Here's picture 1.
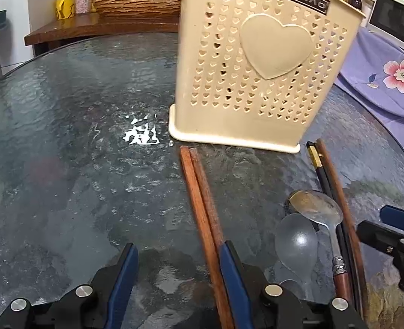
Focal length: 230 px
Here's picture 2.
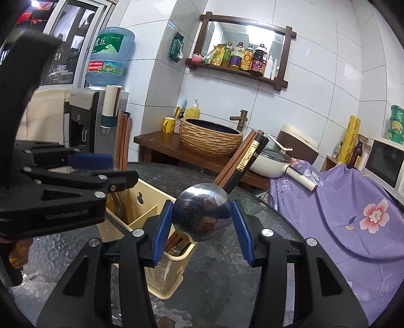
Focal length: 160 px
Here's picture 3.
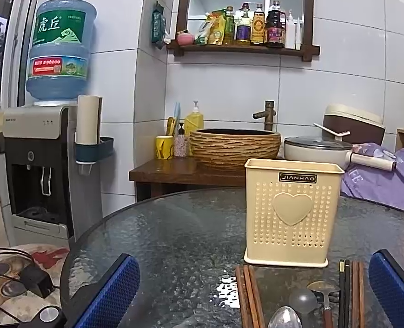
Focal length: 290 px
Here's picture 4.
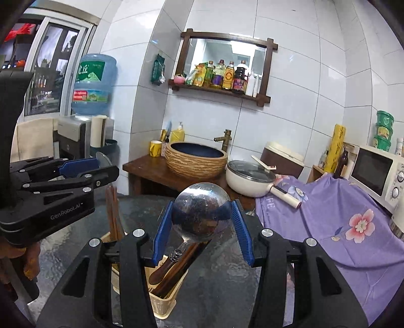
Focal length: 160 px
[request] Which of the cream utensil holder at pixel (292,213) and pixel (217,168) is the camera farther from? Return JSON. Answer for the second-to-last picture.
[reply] {"estimate": "pixel (217,168)"}
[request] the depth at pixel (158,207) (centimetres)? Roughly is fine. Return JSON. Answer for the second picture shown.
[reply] {"estimate_cm": 19}
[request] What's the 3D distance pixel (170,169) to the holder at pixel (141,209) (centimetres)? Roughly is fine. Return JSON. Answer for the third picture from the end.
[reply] {"estimate_cm": 39}
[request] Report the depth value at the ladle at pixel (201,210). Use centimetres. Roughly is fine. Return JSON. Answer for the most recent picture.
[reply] {"estimate_cm": 11}
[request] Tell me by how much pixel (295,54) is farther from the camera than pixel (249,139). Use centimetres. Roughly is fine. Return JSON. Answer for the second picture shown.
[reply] {"estimate_cm": 64}
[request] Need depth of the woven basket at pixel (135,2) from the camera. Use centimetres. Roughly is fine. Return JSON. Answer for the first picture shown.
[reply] {"estimate_cm": 59}
